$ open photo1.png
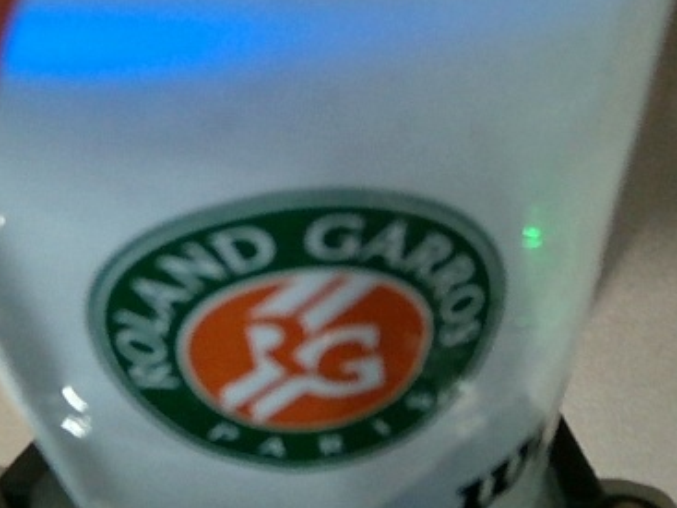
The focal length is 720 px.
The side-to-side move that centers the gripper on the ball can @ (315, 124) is 6 millimeters right.
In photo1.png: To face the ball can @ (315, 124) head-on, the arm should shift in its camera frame up.
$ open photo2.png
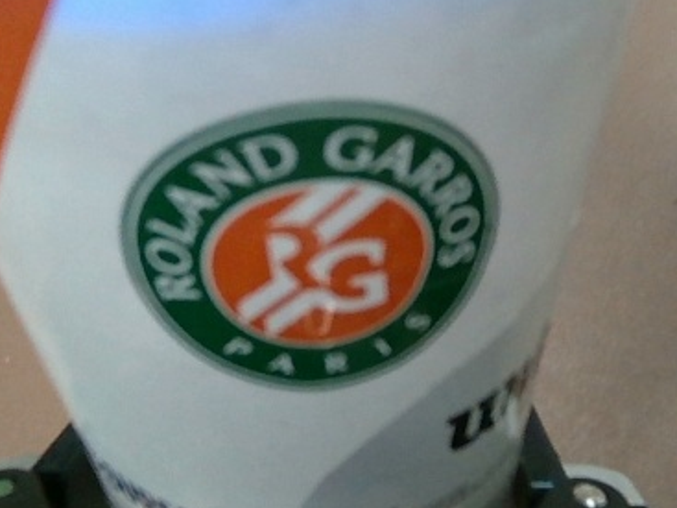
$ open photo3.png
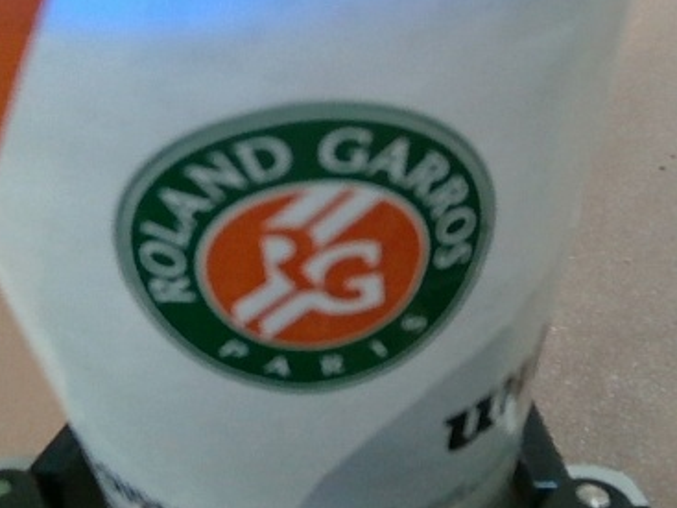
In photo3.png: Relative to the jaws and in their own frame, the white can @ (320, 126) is 7 millimeters right, 75 millimeters up and 101 millimeters back.
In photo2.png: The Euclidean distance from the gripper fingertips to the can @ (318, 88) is 127 millimeters.
